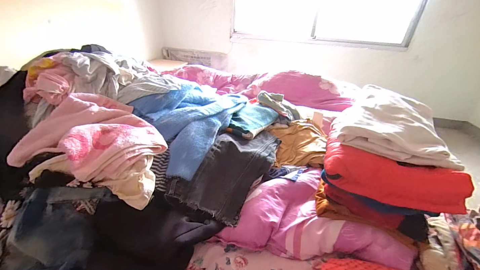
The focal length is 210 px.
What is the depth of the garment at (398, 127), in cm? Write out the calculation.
Edge pixels: (332, 123), (464, 165)
True size ≈ 31.8 cm
Size in pixels = sqrt((464 - 332)^2 + (165 - 123)^2) = 139 px
Distance from the camera = focal length * true size / size in pixels = 210 * 31.8 / 139 = 48.0 cm
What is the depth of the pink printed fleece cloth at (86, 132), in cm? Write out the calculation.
Edge pixels: (7, 162), (166, 145)
True size ≈ 38.4 cm
Size in pixels = sqrt((166 - 7)^2 + (162 - 145)^2) = 160 px
Distance from the camera = focal length * true size / size in pixels = 210 * 38.4 / 160 = 50.4 cm
